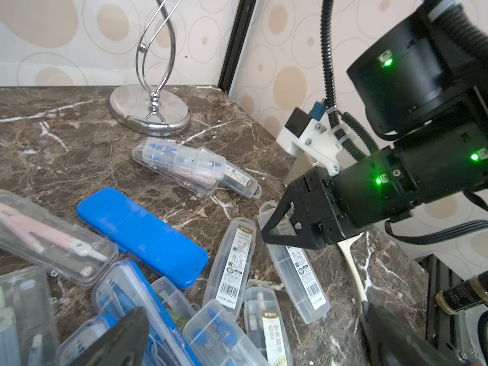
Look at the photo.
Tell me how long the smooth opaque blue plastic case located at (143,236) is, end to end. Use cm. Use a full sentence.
A ruler laid along the smooth opaque blue plastic case located at (143,236) would read about 15.7 cm.
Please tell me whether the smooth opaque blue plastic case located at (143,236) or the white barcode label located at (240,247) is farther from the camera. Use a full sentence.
Given the smooth opaque blue plastic case located at (143,236) and the white barcode label located at (240,247), the farther one from the lens is the white barcode label.
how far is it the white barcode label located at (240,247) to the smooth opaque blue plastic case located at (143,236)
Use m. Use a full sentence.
A string stretched from the white barcode label located at (240,247) to the smooth opaque blue plastic case located at (143,236) would measure 0.120 m.
